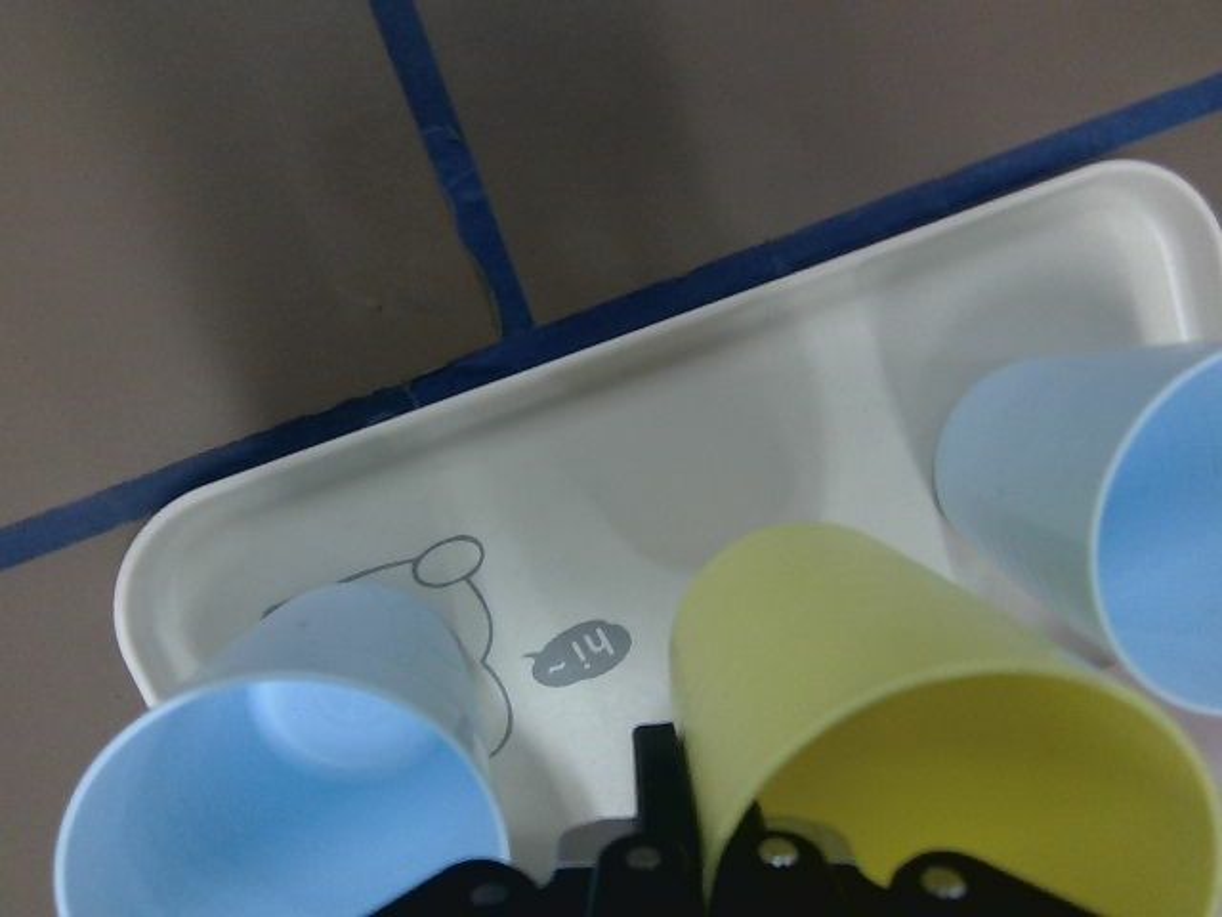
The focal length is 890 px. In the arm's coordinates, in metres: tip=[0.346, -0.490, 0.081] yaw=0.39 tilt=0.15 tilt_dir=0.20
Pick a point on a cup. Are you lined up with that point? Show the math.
Cup: pixel (312, 778)
Spot straight below the gripper: (618, 631)
Error right in the picture: about -0.081 m
Error up in the picture: about -0.032 m
Picture right, in the arm's axes = (cos(yaw), sin(yaw)) = (cos(0.39), sin(0.39)) = (0.925, 0.380)
Picture up, in the arm's axes = (-sin(yaw), cos(yaw)) = (-0.380, 0.925)
Move = error right * picture right + error up * picture up = -0.081 * (0.925, 0.380) + (-0.032) * (-0.380, 0.925) = (-0.063, -0.060) m
Target = tip + move = (0.346, -0.490) + (-0.063, -0.060) = (0.283, -0.550) m
Distance to move = sqrt((-0.063)^2 + (-0.060)^2) = 0.087 m
Lined up (within 0.02 m)? 0.087 >= 0.02, so no
